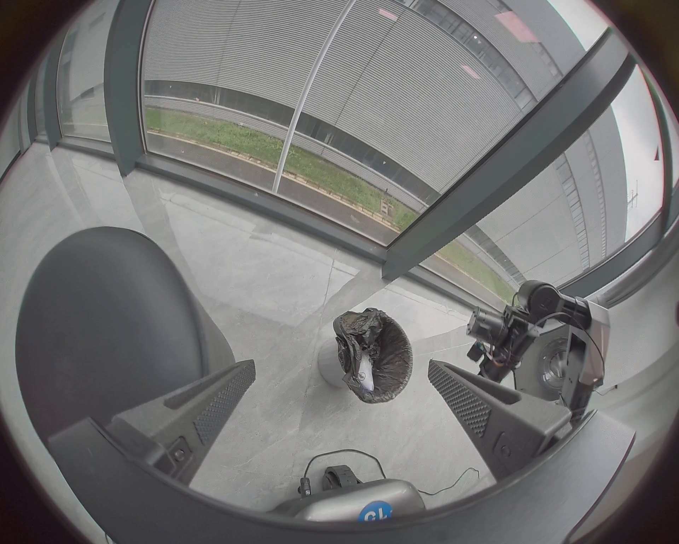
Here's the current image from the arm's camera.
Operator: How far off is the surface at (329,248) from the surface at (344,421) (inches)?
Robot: roughly 27.8 in
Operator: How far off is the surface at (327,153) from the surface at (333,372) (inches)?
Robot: roughly 30.6 in
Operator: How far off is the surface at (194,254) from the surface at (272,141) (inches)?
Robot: roughly 19.6 in
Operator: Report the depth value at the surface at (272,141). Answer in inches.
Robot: roughly 22.0 in
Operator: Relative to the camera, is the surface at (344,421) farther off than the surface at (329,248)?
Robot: no
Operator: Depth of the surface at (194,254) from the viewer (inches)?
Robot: roughly 21.6 in
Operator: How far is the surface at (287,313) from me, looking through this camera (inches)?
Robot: roughly 24.5 in
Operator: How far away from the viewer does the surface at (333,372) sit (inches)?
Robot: roughly 23.4 in
